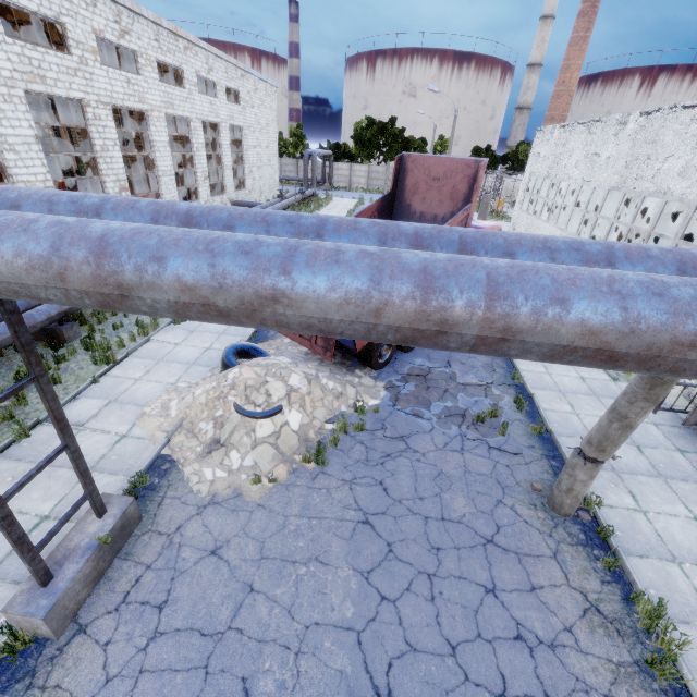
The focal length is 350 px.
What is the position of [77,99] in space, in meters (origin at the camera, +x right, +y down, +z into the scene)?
(-11.79, -10.84, 15.18)

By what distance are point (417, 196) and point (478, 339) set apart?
37.6ft

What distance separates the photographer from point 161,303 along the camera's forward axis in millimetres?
2072

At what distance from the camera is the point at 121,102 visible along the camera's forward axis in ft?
57.0

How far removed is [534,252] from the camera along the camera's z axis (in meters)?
2.64

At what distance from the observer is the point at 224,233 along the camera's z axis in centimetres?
209

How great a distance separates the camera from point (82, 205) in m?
2.92

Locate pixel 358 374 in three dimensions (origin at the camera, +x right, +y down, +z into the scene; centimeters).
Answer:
(31, 77, 1042)

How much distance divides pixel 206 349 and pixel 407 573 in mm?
8625

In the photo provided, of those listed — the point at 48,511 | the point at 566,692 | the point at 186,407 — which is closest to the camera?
the point at 566,692

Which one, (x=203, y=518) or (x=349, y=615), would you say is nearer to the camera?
(x=349, y=615)

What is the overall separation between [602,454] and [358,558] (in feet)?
14.5

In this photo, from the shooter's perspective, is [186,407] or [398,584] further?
[186,407]

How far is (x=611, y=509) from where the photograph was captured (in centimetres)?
696

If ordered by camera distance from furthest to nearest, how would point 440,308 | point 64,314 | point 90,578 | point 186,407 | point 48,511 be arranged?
1. point 64,314
2. point 186,407
3. point 48,511
4. point 90,578
5. point 440,308

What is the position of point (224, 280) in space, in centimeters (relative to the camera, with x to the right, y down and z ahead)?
(-69, -38, 196)

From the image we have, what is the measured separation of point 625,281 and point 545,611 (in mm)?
5753

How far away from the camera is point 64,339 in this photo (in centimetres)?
1077

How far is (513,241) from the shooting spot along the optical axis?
2686 mm

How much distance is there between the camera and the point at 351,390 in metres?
9.46

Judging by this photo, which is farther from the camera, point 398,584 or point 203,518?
point 203,518

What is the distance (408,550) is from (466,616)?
1.19 metres

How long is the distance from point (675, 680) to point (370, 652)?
13.2 ft
